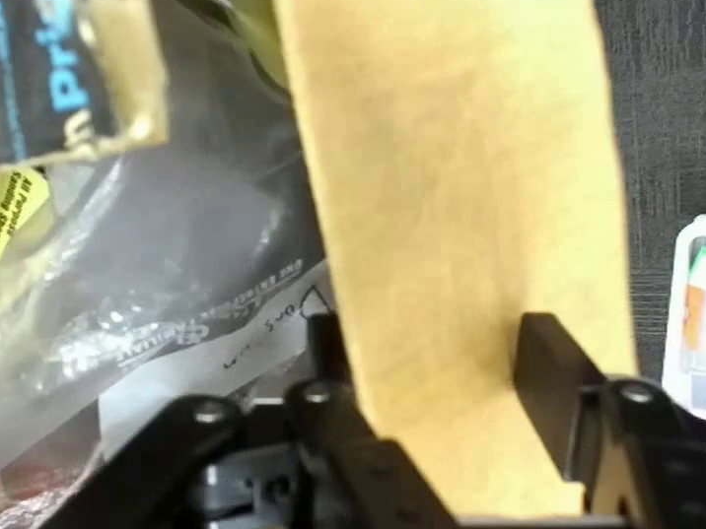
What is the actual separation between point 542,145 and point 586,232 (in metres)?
0.030

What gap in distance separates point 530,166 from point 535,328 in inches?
1.62

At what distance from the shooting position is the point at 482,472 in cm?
16.7

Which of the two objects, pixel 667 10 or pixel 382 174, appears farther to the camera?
pixel 667 10

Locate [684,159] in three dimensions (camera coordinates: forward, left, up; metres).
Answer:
(1.165, -0.511, 0.162)

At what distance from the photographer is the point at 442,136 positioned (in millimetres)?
154

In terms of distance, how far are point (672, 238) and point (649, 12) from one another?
353 mm

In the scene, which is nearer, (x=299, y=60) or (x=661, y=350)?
(x=299, y=60)

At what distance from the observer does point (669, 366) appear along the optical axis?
3.860 feet

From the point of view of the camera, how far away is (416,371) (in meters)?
0.151

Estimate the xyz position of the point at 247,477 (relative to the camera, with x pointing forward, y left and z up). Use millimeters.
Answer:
(113, 17, -34)

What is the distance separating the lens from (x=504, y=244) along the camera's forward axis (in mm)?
171

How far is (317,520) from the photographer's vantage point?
10.7cm

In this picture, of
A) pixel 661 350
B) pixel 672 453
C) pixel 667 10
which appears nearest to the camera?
pixel 672 453

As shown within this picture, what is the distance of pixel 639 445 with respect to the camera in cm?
10.5

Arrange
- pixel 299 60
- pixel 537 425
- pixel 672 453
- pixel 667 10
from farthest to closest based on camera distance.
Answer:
pixel 667 10 → pixel 537 425 → pixel 299 60 → pixel 672 453

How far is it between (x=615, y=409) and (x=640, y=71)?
1.146 m

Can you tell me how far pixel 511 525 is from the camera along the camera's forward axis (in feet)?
0.317

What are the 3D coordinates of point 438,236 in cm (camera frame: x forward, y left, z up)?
(15.4, -1.8, 0.6)

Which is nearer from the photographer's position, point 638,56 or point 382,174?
point 382,174

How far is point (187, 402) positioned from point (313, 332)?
4.2 cm

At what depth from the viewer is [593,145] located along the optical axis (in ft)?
0.644

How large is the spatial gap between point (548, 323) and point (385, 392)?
41 millimetres
